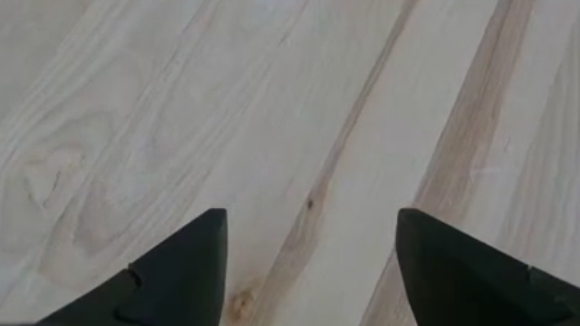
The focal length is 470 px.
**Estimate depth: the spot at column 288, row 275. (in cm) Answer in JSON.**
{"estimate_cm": 20.8}

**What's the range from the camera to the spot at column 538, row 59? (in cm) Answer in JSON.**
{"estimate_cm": 25.5}

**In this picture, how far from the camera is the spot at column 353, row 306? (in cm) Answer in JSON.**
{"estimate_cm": 20.9}

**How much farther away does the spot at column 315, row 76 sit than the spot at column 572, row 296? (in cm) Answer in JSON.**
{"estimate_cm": 16.6}

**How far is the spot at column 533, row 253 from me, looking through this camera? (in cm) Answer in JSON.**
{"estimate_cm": 22.8}

